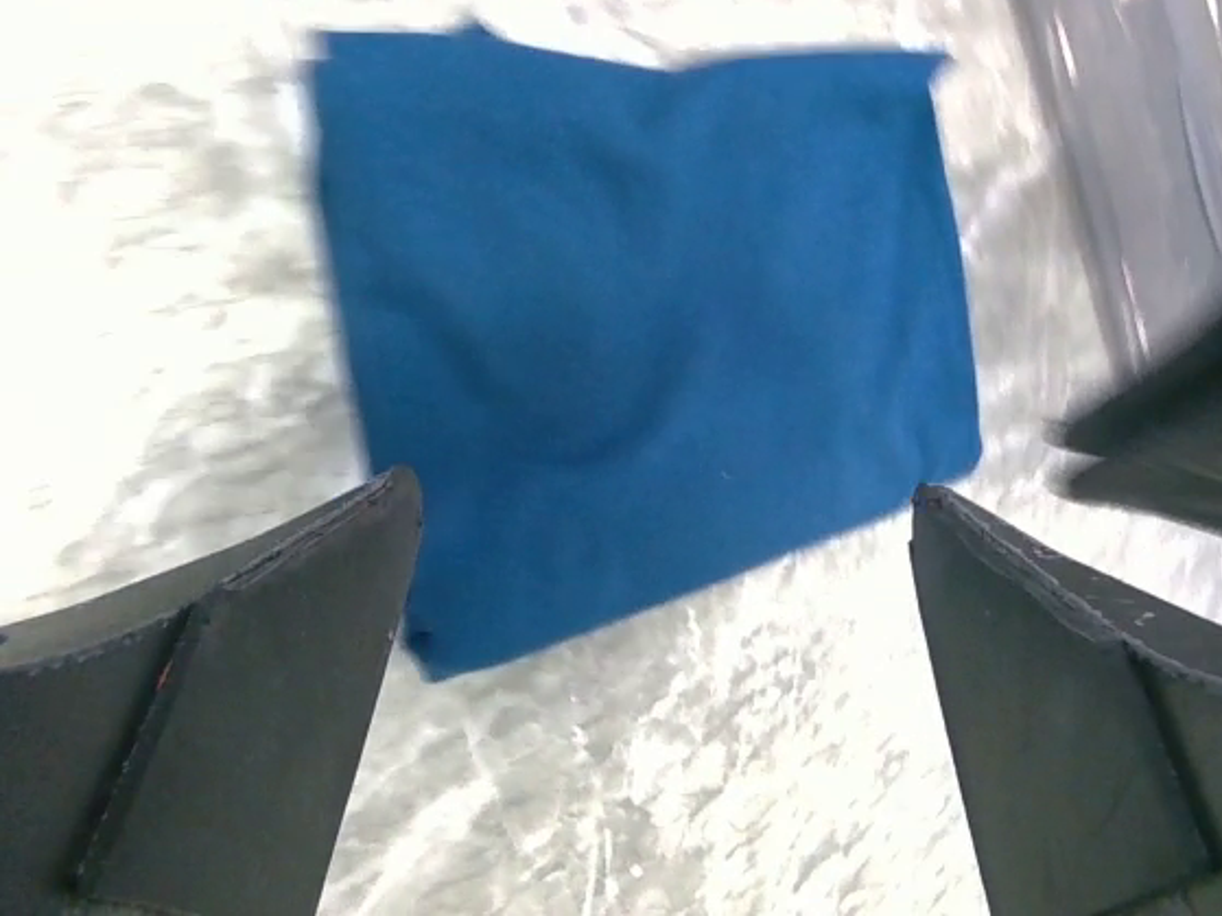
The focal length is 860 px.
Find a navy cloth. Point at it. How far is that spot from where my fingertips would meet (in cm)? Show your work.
Where the fingertips would meet: pixel (662, 498), depth ≈ 14.9 cm
Navy cloth: pixel (659, 342), depth ≈ 30.3 cm
Ahead = object depth - fingertip depth = 30.3 - 14.9 = 15.4 cm
Right of the fingertips ≈ -0.7 cm
Down from the fingertips ≈ -3.7 cm
Straight-line distance = sqrt(ahead^2 + right^2 + down^2) = sqrt(15.4^2 + (-0.7)^2 + (-3.7)^2) = 15.9 cm
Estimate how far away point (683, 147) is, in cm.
31.0
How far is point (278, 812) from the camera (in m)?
0.101
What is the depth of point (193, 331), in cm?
23.7
